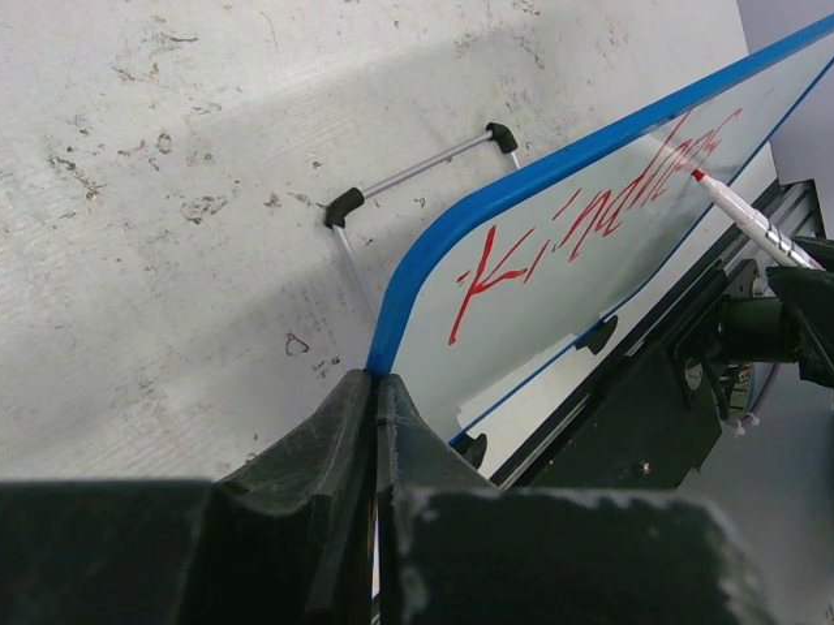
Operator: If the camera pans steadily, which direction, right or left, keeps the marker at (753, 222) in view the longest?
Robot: right
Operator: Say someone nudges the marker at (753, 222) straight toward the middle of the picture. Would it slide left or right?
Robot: left
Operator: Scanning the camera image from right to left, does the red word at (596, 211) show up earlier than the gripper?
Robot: yes
